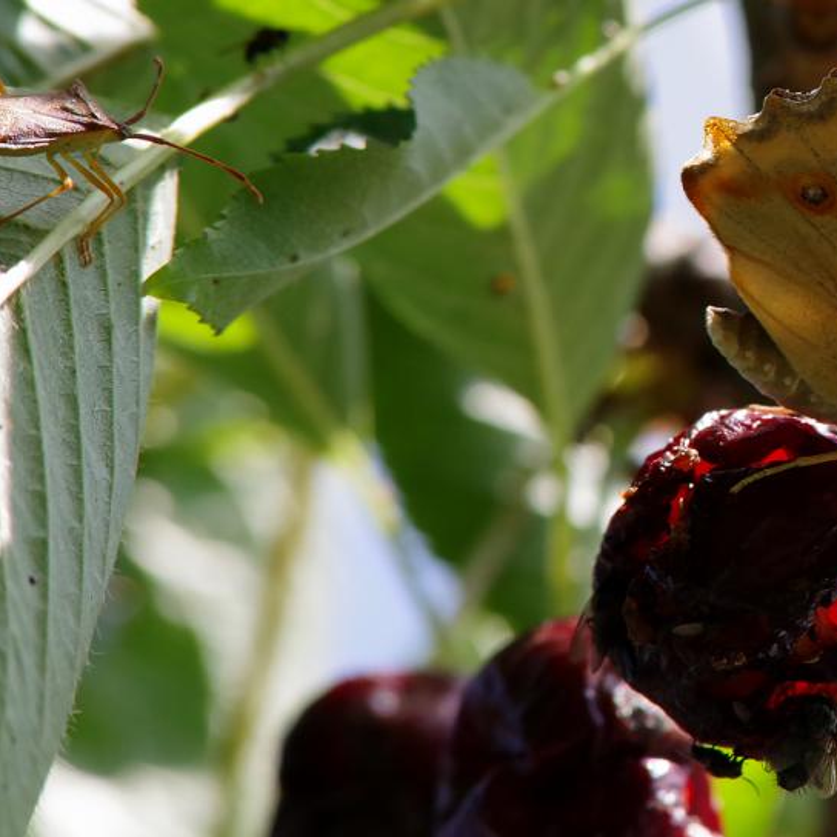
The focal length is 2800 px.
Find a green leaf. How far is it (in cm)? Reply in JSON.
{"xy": [343, 191], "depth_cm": 15.9}
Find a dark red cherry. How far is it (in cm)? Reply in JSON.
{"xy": [756, 586], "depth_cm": 15.4}
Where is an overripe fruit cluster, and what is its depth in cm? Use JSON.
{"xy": [728, 691], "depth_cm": 15.5}
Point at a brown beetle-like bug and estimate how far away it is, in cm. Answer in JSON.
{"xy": [56, 137], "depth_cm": 15.4}
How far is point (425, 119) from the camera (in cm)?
16.4
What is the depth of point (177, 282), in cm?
15.2
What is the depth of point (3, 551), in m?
0.140
